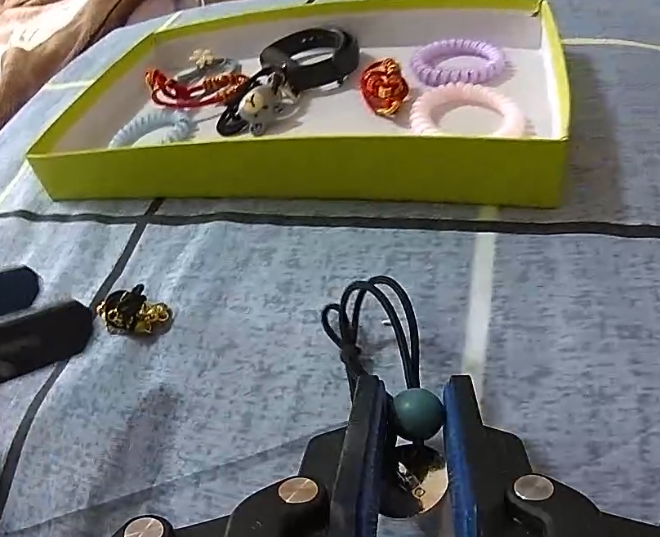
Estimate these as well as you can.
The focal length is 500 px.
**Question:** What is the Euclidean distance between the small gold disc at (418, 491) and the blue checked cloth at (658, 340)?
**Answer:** Around 9.0 cm, point to point.

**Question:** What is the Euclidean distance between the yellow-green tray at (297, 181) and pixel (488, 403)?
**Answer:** Around 11.6 cm, point to point.

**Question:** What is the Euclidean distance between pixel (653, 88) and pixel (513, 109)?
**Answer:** Around 9.0 cm, point to point.

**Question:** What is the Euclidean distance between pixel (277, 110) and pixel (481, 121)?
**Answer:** Around 10.2 cm, point to point.

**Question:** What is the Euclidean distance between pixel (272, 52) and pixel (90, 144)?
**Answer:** Around 13.0 cm, point to point.

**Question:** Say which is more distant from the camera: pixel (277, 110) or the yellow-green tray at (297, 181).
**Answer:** Pixel (277, 110).

